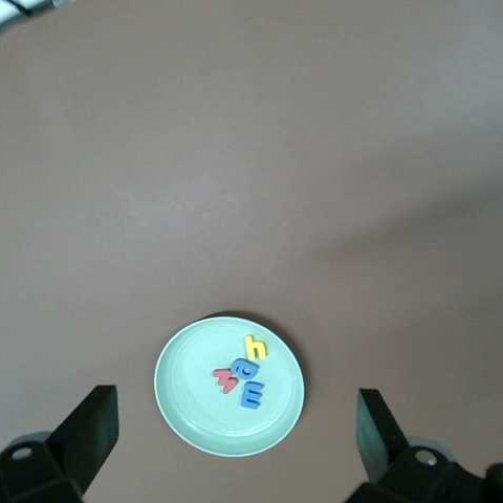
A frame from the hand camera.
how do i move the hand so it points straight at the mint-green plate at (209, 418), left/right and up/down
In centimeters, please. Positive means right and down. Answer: [-6.7, 19.9]
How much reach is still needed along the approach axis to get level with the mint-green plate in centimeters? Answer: 38.4
